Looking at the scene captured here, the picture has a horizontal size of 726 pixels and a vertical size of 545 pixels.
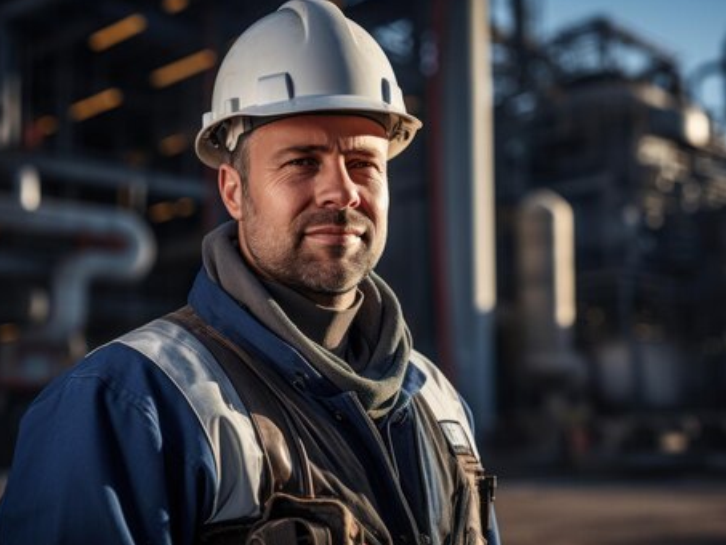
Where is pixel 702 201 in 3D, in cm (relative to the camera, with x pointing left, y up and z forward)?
(-1249, 262, 3178)

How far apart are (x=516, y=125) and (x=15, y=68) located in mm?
15611

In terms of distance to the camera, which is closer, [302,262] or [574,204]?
[302,262]

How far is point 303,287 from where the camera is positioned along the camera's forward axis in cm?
186

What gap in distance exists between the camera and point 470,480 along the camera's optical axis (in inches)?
79.3

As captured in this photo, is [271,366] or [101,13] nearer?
[271,366]

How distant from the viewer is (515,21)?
30.4 meters

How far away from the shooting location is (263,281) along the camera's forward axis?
1.88m

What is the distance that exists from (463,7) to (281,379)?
1683 cm

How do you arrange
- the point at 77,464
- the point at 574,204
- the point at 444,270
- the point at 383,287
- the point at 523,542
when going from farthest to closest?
1. the point at 574,204
2. the point at 444,270
3. the point at 523,542
4. the point at 383,287
5. the point at 77,464

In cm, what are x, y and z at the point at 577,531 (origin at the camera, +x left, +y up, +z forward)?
(-237, -285, 956)

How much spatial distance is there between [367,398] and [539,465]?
61.0ft

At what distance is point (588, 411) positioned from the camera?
2395 cm

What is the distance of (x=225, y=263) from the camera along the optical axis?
1.87 m

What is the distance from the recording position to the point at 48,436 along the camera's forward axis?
1489 mm

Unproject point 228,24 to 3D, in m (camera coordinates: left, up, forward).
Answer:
(3.09, 5.70, 20.12)

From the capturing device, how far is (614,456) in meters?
20.2

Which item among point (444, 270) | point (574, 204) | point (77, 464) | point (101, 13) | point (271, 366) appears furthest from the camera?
point (574, 204)

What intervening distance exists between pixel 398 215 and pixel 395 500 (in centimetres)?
1730

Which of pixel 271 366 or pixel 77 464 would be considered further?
pixel 271 366

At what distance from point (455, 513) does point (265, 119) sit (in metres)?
0.96

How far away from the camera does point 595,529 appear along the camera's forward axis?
969 centimetres

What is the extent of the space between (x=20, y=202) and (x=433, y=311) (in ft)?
30.7
